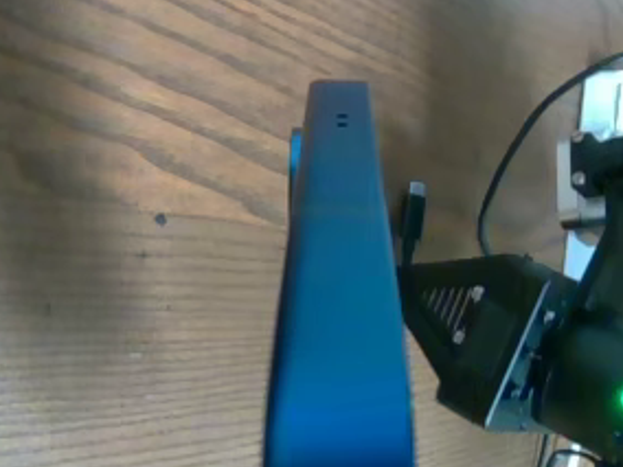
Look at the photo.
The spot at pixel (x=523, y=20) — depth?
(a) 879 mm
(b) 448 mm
(b) 448 mm
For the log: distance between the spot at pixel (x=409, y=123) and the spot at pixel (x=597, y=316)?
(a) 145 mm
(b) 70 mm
(a) 145 mm
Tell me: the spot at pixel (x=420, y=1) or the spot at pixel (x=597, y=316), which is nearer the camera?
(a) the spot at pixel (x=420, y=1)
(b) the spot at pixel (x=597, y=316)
(b) the spot at pixel (x=597, y=316)
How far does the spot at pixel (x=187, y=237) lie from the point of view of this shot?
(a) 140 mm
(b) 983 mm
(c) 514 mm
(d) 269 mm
(d) 269 mm
